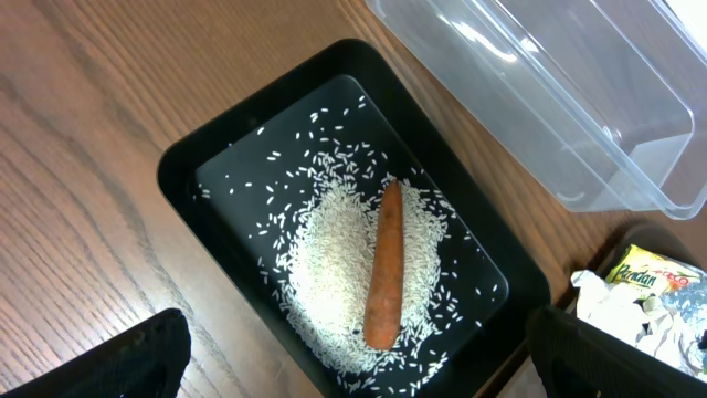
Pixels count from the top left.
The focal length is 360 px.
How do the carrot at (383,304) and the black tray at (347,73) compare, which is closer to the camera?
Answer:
the carrot
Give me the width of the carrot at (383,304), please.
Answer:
approximately 2.3 cm
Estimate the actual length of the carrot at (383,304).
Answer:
approximately 12.9 cm
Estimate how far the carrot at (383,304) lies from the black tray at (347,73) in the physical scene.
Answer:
approximately 19.0 cm
